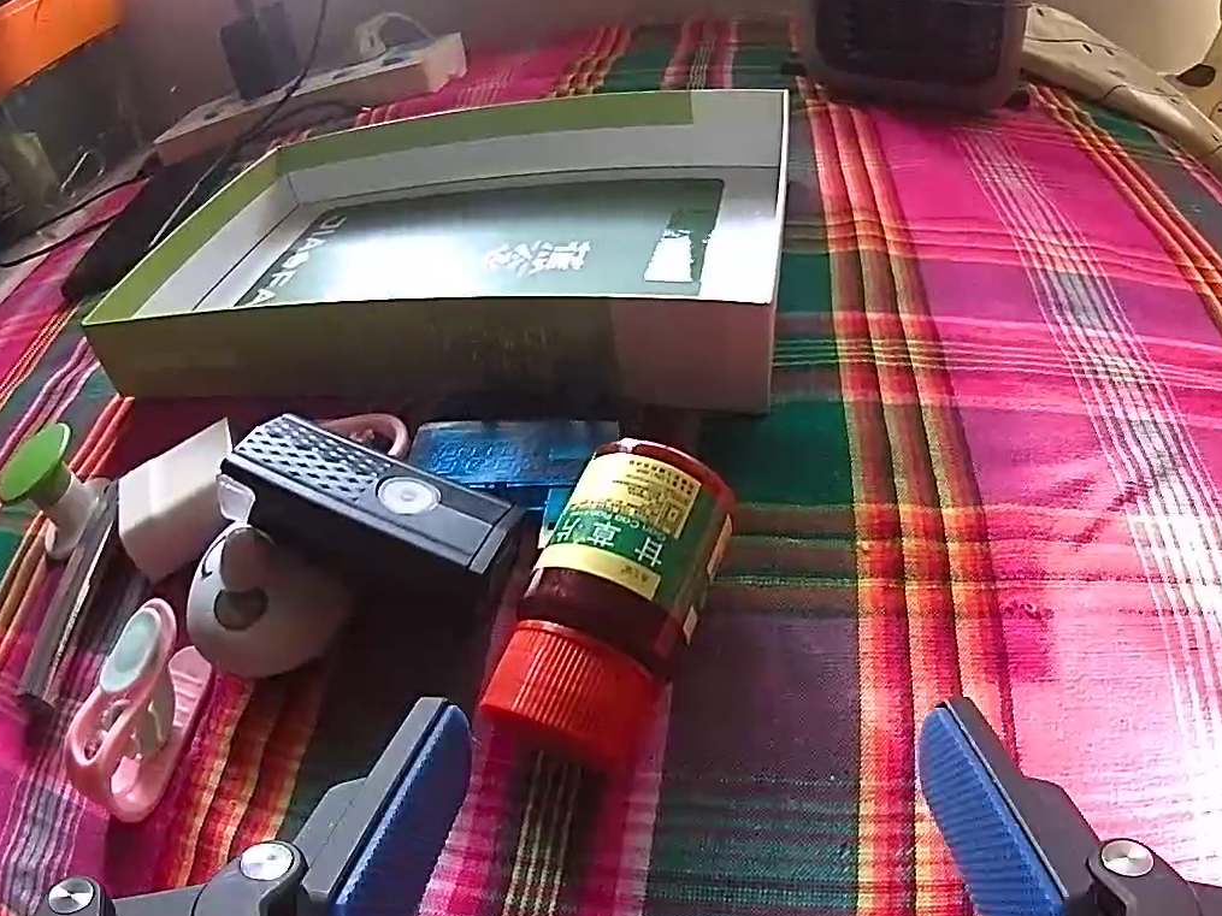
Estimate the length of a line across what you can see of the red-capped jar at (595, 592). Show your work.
Physical size ≈ 3.0 cm
Endpoints: (534, 567), (692, 632)
Apparent size = √((692 − 534)² + (632 − 567)²) = 171 px
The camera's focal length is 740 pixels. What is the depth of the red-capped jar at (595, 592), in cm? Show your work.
Depth = focal length × physical size / apparent size = 740 × 3.0 / 171 = 13.0 cm
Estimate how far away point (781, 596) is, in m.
0.153
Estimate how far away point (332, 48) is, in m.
0.475
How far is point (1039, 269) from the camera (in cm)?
22.7
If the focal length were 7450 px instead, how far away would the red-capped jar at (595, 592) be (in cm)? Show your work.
Depth = focal length × physical size / apparent size = 7450 × 3.0 / 171 = 130.7 cm
